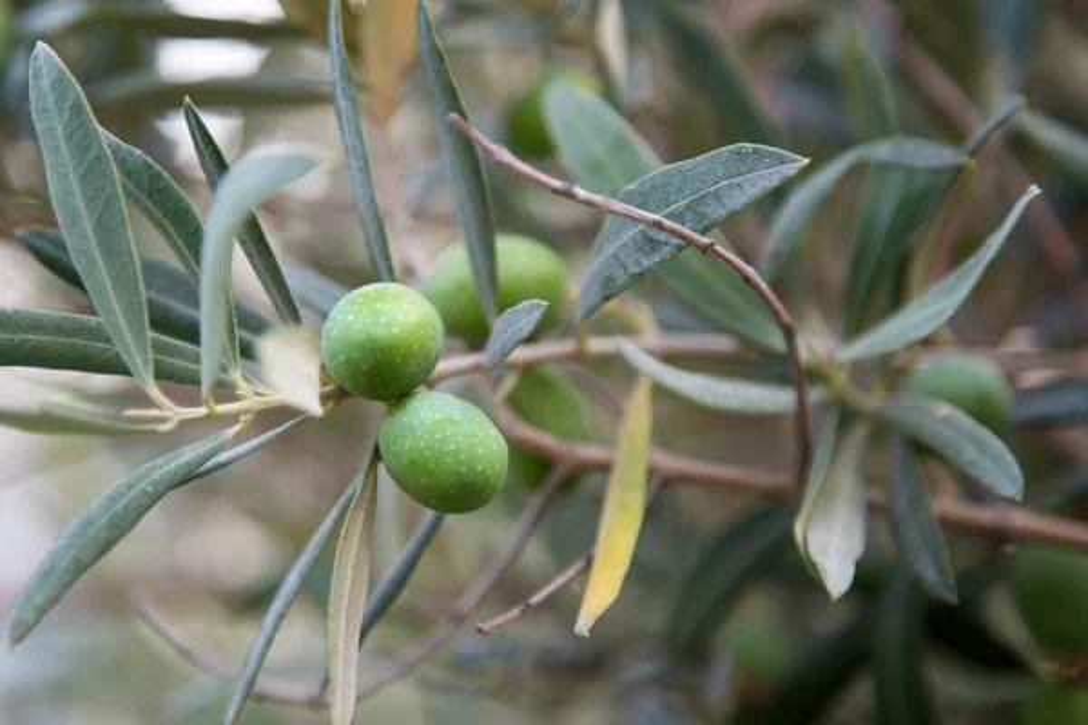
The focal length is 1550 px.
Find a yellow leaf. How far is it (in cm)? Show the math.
Location: (621, 508)
Edges: (588, 635), (648, 379)
Apparent size = √((648 - 588)² + (635 - 379)²) = 263 px
Actual size ≈ 4.1 cm
Distance from the camera = focal length × actual size / apparent size = 1550 × 4.1 / 263 = 24.2 cm
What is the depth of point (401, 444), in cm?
20.9
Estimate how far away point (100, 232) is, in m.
0.206
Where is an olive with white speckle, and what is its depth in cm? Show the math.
Location: (443, 452)
Edges: (387, 412), (497, 492)
Apparent size = √((497 - 387)² + (492 - 412)²) = 136 px
Actual size ≈ 1.8 cm
Distance from the camera = focal length × actual size / apparent size = 1550 × 1.8 / 136 = 20.5 cm
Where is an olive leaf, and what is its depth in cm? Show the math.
Location: (89, 207)
Edges: (38, 44), (155, 396)
Apparent size = √((155 - 38)² + (396 - 44)²) = 371 px
Actual size ≈ 4.9 cm
Distance from the camera = focal length × actual size / apparent size = 1550 × 4.9 / 371 = 20.5 cm
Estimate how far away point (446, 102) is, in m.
0.230
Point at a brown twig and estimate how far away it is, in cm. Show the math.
Location: (686, 238)
Edges: (450, 115), (809, 415)
Apparent size = √((809 - 450)² + (415 - 115)²) = 468 px
Actual size ≈ 6.5 cm
Distance from the camera = focal length × actual size / apparent size = 1550 × 6.5 / 468 = 21.5 cm
